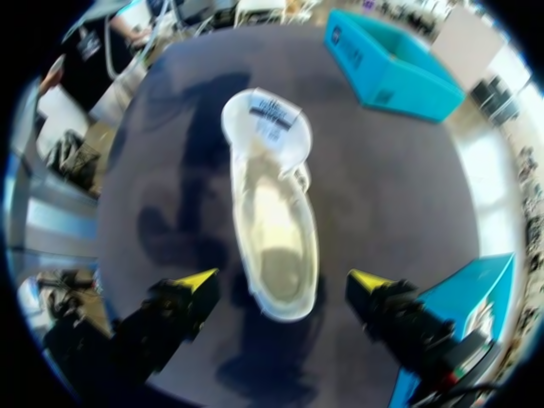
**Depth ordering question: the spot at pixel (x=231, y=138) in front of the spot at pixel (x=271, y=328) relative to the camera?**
yes

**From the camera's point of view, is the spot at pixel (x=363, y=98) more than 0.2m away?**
yes

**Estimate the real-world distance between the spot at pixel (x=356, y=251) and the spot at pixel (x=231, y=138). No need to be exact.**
0.23m

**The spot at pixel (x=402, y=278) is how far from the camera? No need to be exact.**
0.24m

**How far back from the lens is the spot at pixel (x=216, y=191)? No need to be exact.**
0.27m

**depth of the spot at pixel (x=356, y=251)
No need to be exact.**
0.25m

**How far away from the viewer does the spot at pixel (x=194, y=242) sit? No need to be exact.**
0.25m

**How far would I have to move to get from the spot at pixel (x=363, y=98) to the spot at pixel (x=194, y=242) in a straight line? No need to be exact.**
0.43m

